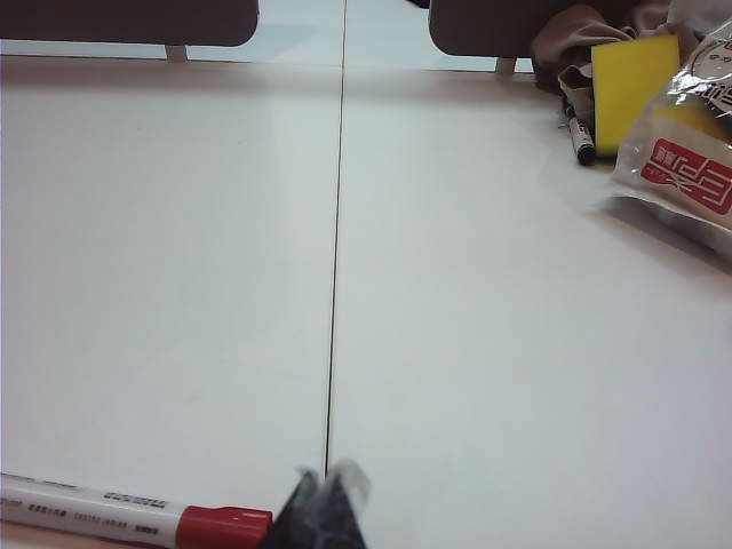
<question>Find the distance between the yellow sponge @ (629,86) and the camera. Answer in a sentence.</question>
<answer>I'd say 0.46m.</answer>
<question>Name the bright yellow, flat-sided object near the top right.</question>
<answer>A yellow sponge or block</answer>
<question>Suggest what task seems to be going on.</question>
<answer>Possibly picking up a marker</answer>
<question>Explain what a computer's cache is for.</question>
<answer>It keeps frequently used data close at hand so that it can be reached faster.</answer>
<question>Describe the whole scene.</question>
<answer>A mostly bare white tabletop with a dark seam down the middle is seen from above. A marker with a red cap lies at the lower left, close to the blurry dark gripper tips. At the upper right are a yellow sponge-like block, a crumpled cloth, a black-and-white marker and a clear plastic packet with a red label, and dark chair-like shapes are along the top edge.</answer>
